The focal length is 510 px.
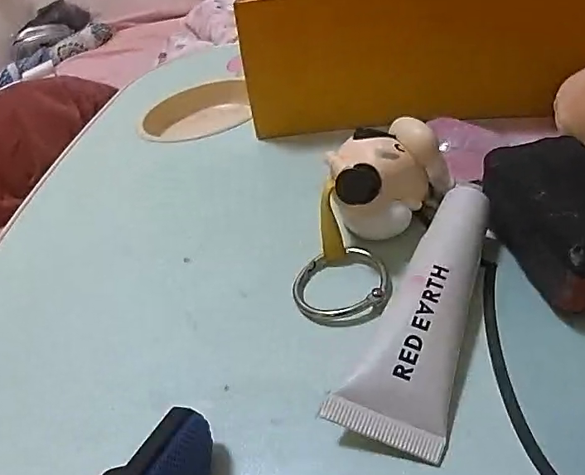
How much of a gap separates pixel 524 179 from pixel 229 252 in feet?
0.33

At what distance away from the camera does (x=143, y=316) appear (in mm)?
161

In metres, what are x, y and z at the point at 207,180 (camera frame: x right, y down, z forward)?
(-0.037, -0.025, 0.220)

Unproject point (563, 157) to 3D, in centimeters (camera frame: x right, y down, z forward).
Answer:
(8.2, -2.6, 14.0)

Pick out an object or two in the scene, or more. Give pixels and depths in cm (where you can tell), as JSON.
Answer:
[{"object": "metal key ring", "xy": [340, 286]}, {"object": "mint-green tabletop", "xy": [95, 311], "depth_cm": 16.8}, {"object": "black case", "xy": [576, 232], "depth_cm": 11.5}, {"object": "orange box", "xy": [476, 70], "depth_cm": 20.9}, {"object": "white tube", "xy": [418, 327], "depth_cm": 11.7}]

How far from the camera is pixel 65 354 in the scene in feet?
0.51

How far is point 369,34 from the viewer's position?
0.20 m

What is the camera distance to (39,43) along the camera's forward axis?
1.35m

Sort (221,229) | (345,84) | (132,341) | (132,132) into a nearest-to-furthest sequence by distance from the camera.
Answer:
(132,341) → (221,229) → (345,84) → (132,132)

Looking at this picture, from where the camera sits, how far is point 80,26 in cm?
141.7

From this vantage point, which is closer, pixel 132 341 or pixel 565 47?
pixel 132 341

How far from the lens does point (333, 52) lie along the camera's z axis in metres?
0.21

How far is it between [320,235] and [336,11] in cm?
9.5

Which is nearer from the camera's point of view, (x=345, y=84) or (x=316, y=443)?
(x=316, y=443)

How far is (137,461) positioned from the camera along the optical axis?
3.56 inches

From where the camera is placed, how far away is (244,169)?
221 millimetres

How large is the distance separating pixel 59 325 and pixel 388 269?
0.382 feet
